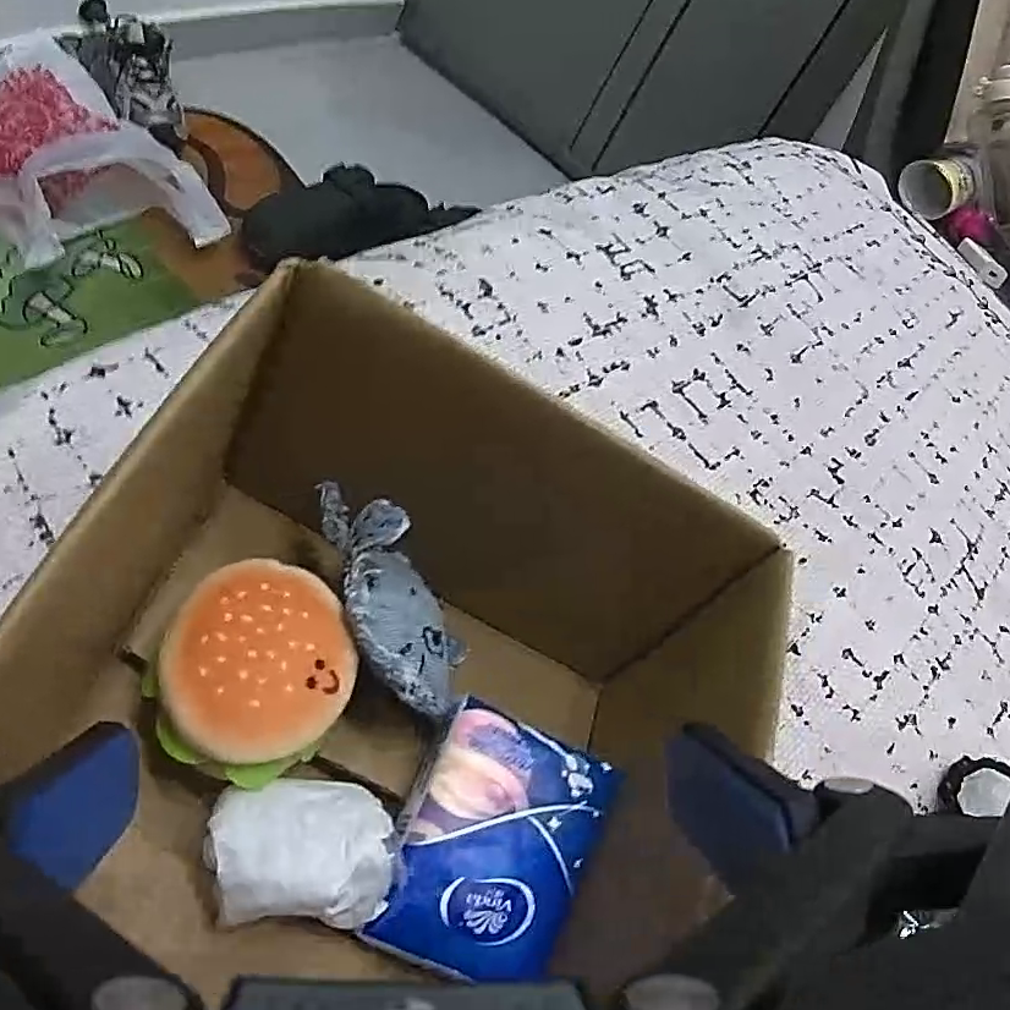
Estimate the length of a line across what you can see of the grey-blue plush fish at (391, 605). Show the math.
Actual span ~ 6.3 cm
Opposite edges: (352, 510), (441, 726)
Span in pixels = sqrt((441 - 352)**2 + (726 - 510)**2) = 234 px
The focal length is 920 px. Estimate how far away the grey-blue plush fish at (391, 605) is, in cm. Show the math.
Depth = focal length * actual span / span in pixels = 920 * 6.3 / 234 = 24.8 cm
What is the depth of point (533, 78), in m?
1.41
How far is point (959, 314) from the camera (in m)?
0.57
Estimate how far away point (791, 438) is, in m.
0.41
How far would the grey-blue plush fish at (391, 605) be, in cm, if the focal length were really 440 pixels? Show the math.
Depth = focal length * actual span / span in pixels = 440 * 6.3 / 234 = 11.8 cm
